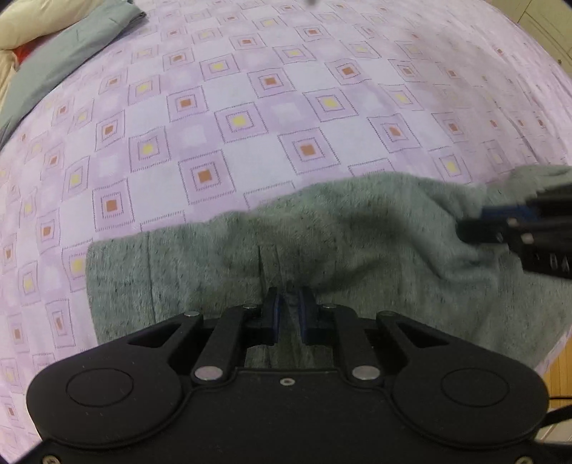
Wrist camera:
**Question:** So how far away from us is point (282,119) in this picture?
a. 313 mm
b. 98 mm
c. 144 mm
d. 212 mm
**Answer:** d

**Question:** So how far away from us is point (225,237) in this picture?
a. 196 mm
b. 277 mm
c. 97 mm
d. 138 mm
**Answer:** d

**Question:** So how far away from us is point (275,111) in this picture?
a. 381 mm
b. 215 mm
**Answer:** b

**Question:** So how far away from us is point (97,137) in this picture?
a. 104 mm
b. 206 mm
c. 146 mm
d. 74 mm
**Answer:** b

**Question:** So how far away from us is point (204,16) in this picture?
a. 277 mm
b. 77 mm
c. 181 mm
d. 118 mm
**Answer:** a

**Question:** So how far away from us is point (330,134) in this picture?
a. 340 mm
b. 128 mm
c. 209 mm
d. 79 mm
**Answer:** c

